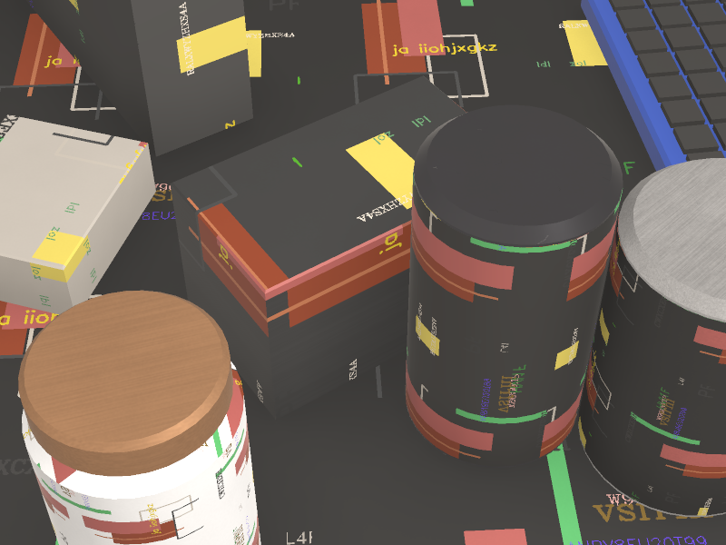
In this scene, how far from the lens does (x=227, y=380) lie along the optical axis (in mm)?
345

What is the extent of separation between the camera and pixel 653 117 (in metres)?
0.57

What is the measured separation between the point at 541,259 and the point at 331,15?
0.32 meters

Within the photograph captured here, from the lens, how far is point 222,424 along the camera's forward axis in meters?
0.35

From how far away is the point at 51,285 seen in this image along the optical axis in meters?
0.49

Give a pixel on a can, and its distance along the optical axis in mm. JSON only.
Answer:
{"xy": [505, 280], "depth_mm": 376}

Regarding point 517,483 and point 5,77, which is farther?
point 5,77

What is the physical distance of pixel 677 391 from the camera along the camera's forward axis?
38.8cm

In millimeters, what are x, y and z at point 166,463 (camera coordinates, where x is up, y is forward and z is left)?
(-53, 337, 54)

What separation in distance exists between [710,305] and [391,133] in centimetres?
15.8

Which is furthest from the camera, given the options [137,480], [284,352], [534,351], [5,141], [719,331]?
[5,141]

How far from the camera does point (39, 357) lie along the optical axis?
0.35 meters

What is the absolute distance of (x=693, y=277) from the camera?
0.37 m

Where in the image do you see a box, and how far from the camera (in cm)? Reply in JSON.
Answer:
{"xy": [64, 209], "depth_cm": 50.5}

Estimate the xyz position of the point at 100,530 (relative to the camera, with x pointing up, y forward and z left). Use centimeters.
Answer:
(-7.4, 35.2, 7.6)

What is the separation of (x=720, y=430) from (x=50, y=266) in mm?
260

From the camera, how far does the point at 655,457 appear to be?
414 millimetres

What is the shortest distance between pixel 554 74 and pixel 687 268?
0.880 feet

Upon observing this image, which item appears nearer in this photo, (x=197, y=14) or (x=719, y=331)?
(x=719, y=331)
